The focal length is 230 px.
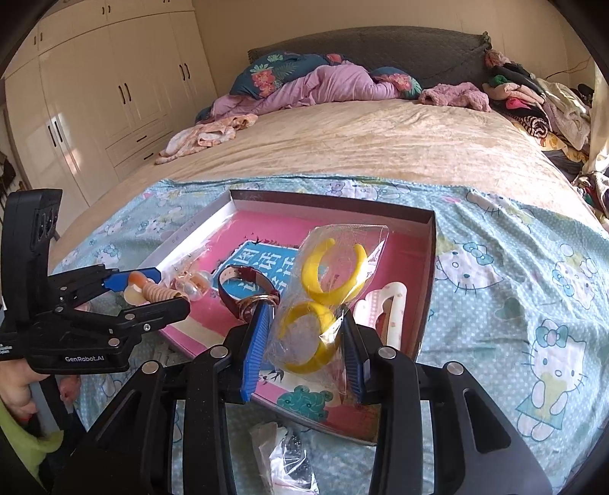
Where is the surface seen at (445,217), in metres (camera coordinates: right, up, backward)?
(0.186, 0.043, -0.262)

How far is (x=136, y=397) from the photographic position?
0.048 metres

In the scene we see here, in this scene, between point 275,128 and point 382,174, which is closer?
point 382,174

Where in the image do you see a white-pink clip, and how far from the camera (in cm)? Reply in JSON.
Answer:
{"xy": [392, 312], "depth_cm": 15.3}

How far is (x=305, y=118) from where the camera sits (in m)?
0.883

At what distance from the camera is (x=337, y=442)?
11.8cm

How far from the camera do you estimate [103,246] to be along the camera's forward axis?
396 millimetres

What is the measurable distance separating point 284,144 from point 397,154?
0.323 meters

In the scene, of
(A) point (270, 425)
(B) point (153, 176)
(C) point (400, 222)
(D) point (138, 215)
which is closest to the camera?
(A) point (270, 425)

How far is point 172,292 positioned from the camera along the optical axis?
0.154 meters

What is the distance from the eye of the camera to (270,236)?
29.7 cm

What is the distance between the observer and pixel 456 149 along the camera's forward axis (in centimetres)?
44.1

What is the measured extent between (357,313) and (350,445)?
0.318 ft

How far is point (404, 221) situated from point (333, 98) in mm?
1240

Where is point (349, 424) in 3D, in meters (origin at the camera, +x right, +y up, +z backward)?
(0.031, -0.117, -0.123)

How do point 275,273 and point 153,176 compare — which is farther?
point 153,176

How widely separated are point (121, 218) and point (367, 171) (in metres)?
0.608

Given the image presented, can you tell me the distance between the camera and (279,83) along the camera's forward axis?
1.118m
